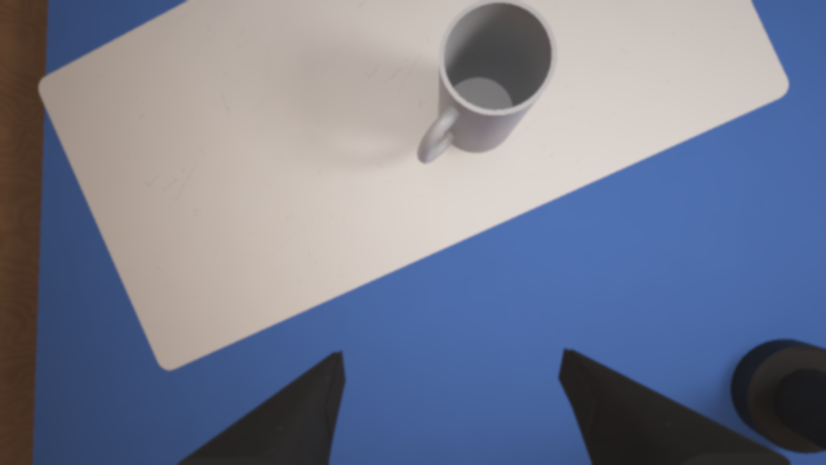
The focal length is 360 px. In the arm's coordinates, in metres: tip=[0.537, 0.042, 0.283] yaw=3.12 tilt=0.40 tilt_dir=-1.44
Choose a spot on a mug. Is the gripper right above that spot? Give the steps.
Mug: at (488, 75)
Going straight down, the gripper lands at: (442, 273)
Offset right in the picture: about 0.042 m
Offset up in the picture: about 0.174 m
Picture right, in the arm's axes = (cos(yaw), sin(yaw)) = (cos(3.12), sin(3.12)) = (-1.000, 0.022)
Picture up, in the arm's axes = (-sin(yaw), cos(yaw)) = (-0.022, -1.000)
Move = offset right * picture right + offset up * picture up = 0.042 * (-1.000, 0.022) + 0.174 * (-0.022, -1.000) = (-0.046, -0.173) m
New position = tip + move = (0.537, 0.042) + (-0.046, -0.173) = (0.491, -0.131) m
Distance to move = sqrt((-0.046)^2 + (-0.173)^2) = 0.179 m
Lined up (within 0.02 m)? 0.179 >= 0.02, so no
